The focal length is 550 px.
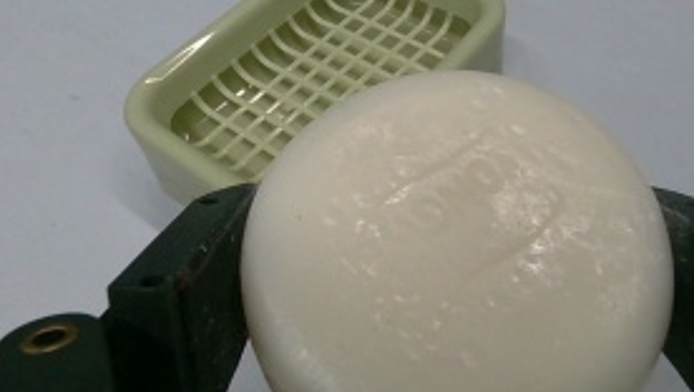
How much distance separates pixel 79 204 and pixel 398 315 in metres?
0.167

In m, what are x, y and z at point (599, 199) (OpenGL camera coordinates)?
(0.036, -0.001, -0.074)

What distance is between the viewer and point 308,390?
0.230 ft

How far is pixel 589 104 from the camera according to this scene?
198 millimetres

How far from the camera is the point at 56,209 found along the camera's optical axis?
20.4 cm

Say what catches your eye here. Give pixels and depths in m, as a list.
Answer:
- soap dish (320, 56): 0.212 m
- round soap (458, 277): 0.071 m

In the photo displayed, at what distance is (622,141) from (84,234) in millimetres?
191

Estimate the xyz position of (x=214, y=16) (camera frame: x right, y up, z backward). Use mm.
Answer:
(-59, 81, -254)

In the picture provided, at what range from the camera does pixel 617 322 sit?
0.067 m

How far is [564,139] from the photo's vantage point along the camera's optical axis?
79 mm

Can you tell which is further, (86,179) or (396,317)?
(86,179)

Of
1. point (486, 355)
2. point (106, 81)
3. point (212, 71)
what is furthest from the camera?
point (106, 81)

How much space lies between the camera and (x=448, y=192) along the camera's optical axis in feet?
0.248

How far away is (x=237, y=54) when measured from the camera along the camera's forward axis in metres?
0.203

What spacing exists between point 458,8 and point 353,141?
138 mm

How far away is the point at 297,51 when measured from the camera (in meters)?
0.209

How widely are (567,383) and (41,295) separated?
0.173 meters

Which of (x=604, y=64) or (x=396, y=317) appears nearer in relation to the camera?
(x=396, y=317)
